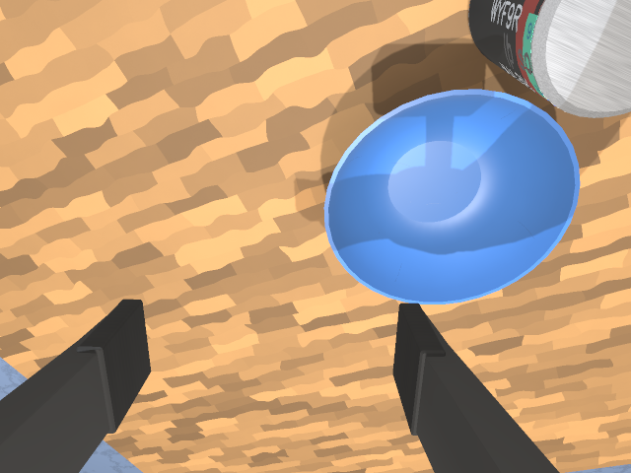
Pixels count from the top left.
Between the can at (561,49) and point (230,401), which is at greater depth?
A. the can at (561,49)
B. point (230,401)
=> B.
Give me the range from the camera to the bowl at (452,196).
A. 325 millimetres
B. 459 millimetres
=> A.
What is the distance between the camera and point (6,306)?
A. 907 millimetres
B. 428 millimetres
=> B.
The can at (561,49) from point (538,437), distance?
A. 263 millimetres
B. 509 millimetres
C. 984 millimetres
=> B.
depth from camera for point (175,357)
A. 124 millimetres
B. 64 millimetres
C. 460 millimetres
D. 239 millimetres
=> C.
